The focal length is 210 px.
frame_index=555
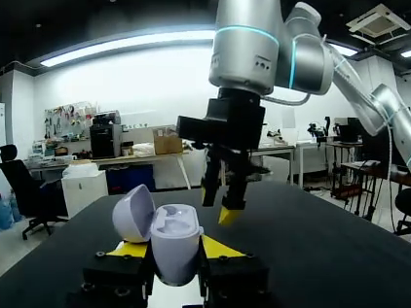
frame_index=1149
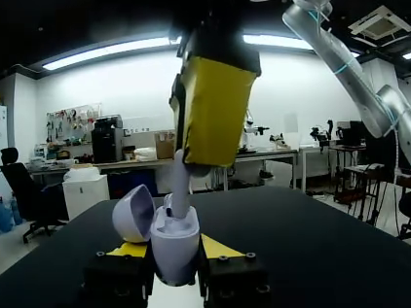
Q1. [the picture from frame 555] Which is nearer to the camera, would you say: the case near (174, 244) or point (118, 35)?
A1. The case near (174, 244) is closer.

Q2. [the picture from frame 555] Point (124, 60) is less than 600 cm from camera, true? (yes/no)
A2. Yes.

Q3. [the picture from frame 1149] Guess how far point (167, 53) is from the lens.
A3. It's roughly 309 cm from the lens.

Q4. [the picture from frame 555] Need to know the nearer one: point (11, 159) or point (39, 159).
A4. Looks like point (11, 159).

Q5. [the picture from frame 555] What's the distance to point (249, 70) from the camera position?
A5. Its depth is about 24 cm.

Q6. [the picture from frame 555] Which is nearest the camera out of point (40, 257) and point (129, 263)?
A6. The nearer one is point (129, 263).

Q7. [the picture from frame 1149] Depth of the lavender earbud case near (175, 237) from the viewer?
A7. Estimated at 10 cm.

